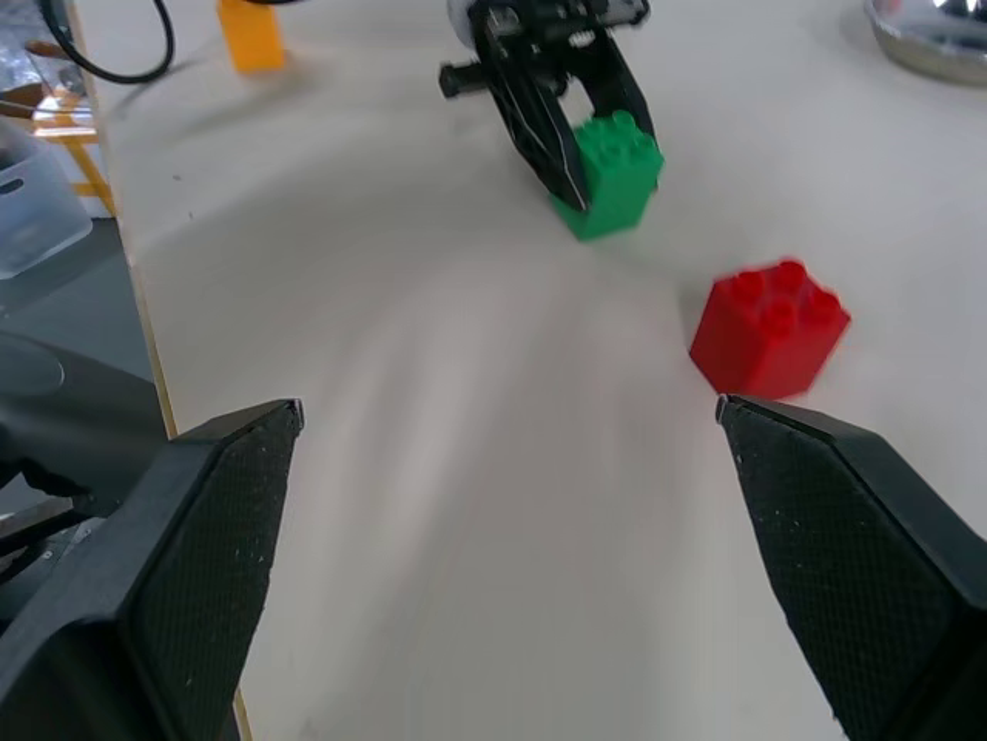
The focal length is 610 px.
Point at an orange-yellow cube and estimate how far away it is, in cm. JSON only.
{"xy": [252, 33], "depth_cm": 36.2}
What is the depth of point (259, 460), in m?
0.081
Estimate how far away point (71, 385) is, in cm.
38.0
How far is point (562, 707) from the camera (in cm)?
15.1
